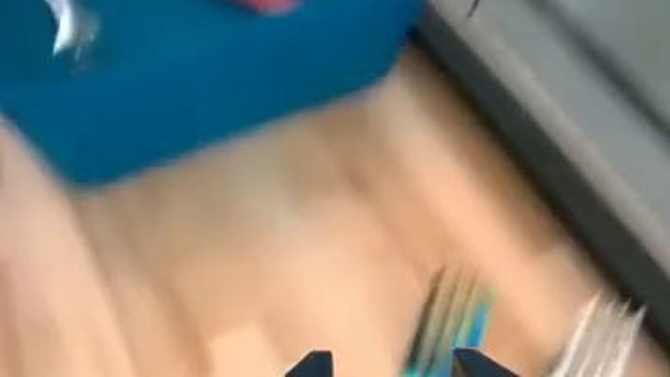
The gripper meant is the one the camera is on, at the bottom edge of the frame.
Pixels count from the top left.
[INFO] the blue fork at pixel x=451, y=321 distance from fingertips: 13 centimetres
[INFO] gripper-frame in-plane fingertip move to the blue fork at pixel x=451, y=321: right 3 centimetres, down 5 centimetres
